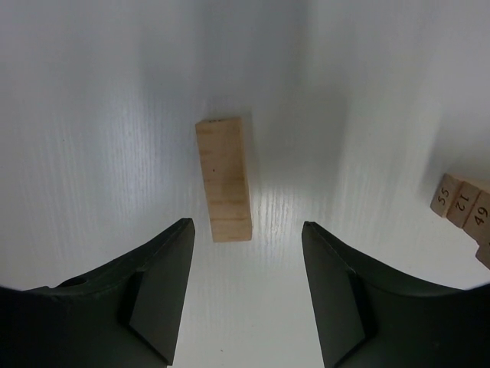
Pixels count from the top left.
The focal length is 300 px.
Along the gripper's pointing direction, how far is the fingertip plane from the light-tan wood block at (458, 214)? 1.8 centimeters more.
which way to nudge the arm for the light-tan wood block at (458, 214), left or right Right!
